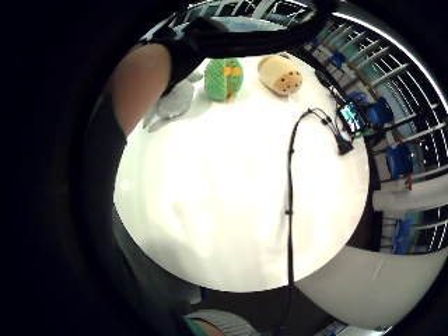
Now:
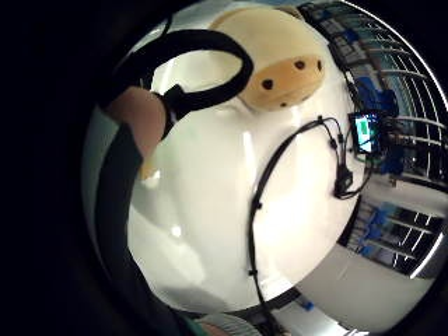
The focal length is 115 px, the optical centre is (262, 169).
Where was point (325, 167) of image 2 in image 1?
[327, 138]
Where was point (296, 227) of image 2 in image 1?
[317, 168]
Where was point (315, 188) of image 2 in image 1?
[324, 145]
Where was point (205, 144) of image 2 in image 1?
[259, 104]
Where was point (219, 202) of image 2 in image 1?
[265, 127]
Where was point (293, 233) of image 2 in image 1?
[316, 173]
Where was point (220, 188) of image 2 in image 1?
[266, 121]
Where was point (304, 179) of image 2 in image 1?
[313, 135]
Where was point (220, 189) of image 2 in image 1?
[266, 122]
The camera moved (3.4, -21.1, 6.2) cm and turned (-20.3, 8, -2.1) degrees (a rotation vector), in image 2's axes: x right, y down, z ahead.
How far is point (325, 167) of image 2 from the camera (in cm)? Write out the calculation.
In image 1: (327, 138)
Lens distortion: too large to triangulate
Depth by eye ≈ 23.4 cm
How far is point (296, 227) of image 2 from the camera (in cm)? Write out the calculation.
In image 1: (317, 168)
Lens distortion: too large to triangulate
Depth by eye ≈ 20.7 cm
